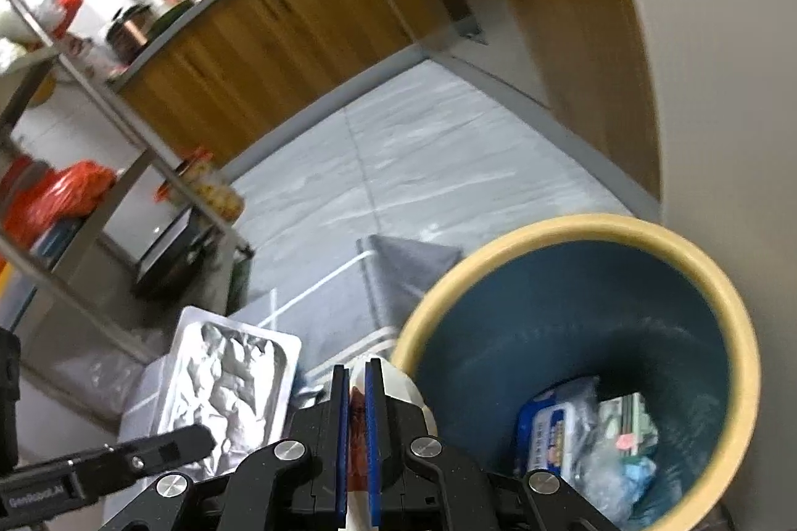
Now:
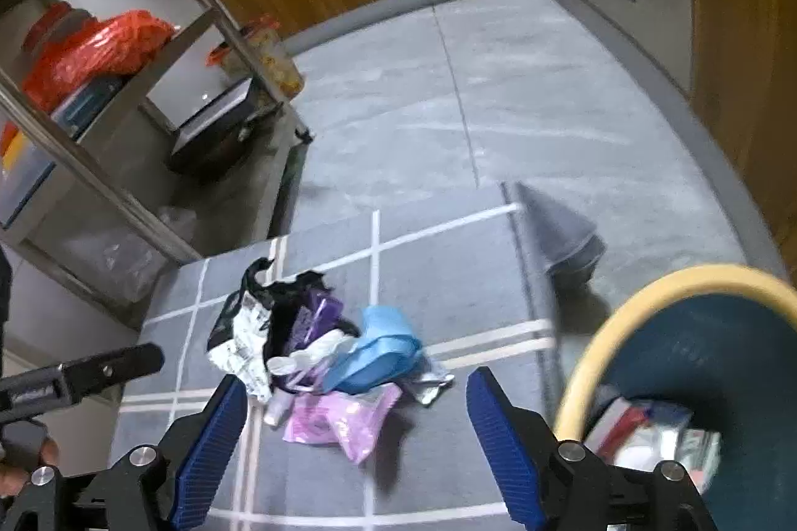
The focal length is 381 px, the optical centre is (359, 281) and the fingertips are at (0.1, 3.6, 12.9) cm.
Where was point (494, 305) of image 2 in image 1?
[351, 328]
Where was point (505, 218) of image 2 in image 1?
[358, 263]
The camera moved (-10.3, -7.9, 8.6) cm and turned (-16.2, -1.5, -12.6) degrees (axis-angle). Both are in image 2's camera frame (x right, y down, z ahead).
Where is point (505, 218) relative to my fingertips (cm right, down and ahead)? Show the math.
Match in image 1: (358, 263)
Lens distortion: too large to triangulate
Depth by eye ~ 32.0 cm
Right of the camera ~ 13.1 cm
Down from the camera ~ -5.7 cm
From the fingertips = (right, down, depth) - fingertips = (13.1, -5.7, 32.0) - (0.1, 3.6, 12.9) = (13.0, -9.3, 19.1) cm
Between the fingers? no
